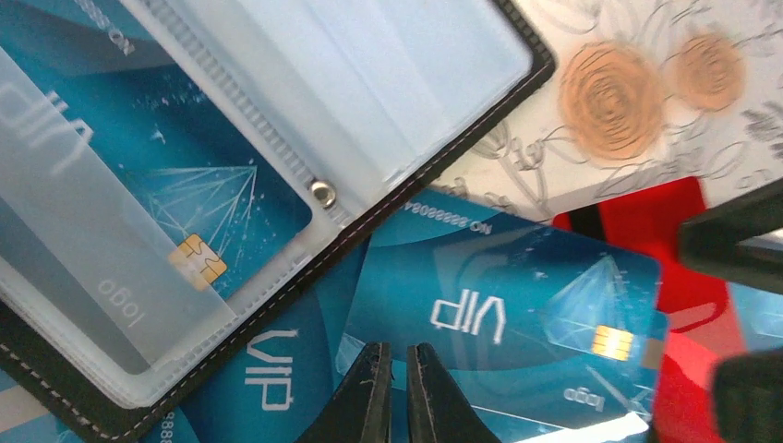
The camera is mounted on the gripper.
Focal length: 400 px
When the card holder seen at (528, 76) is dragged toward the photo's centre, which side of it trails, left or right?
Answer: right
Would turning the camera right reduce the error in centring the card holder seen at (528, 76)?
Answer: yes
